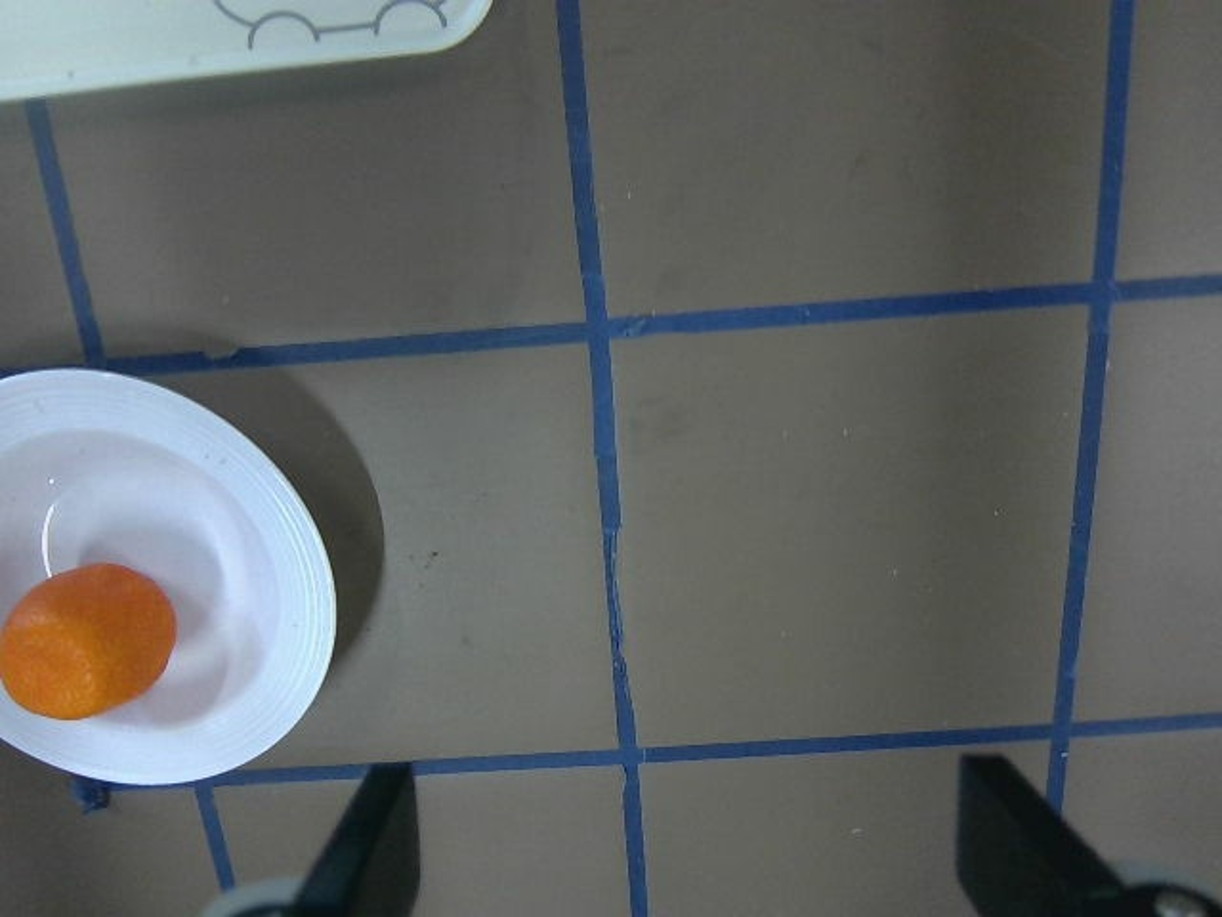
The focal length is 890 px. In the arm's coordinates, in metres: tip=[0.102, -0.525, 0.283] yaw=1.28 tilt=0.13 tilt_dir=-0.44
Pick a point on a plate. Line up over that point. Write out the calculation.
Plate: pixel (121, 472)
Spot straight below the gripper: (650, 436)
Offset right in the image ≈ -0.261 m
Offset up in the image ≈ -0.010 m
Image right, in the arm's axes = (cos(yaw), sin(yaw)) = (cos(1.28), sin(1.28)) = (0.287, 0.958)
Image up, in the arm's axes = (-sin(yaw), cos(yaw)) = (-0.958, 0.287)
Move = offset right * image right + offset up * image up = -0.261 * (0.287, 0.958) + (-0.010) * (-0.958, 0.287) = (-0.065, -0.253) m
Goal = tip + move = (0.102, -0.525) + (-0.065, -0.253) = (0.037, -0.778) m
Distance to move = sqrt((-0.065)^2 + (-0.253)^2) = 0.261 m
Lined up before moving (within 0.02 m)? 0.261 >= 0.02, so no
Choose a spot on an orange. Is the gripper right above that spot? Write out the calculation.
Orange: pixel (86, 640)
Spot straight below the gripper: (650, 436)
Offset right in the image ≈ -0.259 m
Offset up in the image ≈ -0.076 m
Image right, in the arm's axes = (cos(yaw), sin(yaw)) = (cos(1.28), sin(1.28)) = (0.287, 0.958)
Image up, in the arm's axes = (-sin(yaw), cos(yaw)) = (-0.958, 0.287)
Move = offset right * image right + offset up * image up = -0.259 * (0.287, 0.958) + (-0.076) * (-0.958, 0.287) = (-0.002, -0.270) m
Goal = tip + move = (0.102, -0.525) + (-0.002, -0.270) = (0.100, -0.795) m
Distance to move = sqrt((-0.002)^2 + (-0.270)^2) = 0.270 m
Lined up (within 0.02 m)? 0.270 >= 0.02, so no
